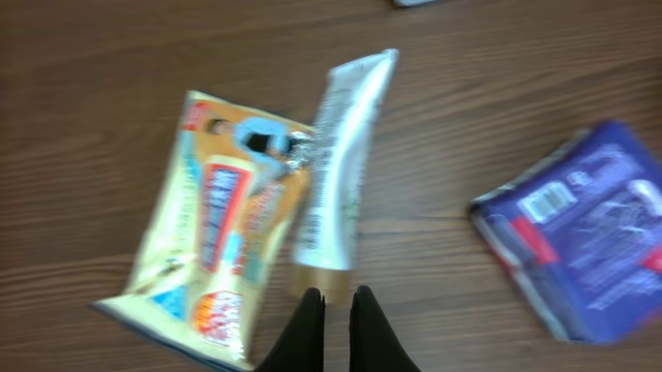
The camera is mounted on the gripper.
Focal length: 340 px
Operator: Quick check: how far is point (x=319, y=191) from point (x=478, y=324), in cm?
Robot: 17.6 cm
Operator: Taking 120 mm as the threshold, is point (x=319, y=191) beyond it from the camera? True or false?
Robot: true
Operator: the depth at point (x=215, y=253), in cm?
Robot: 25.6 cm
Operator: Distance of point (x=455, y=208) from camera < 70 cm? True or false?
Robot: true
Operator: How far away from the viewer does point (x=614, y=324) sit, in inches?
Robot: 8.9 in
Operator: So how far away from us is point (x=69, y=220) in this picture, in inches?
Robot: 12.3 in
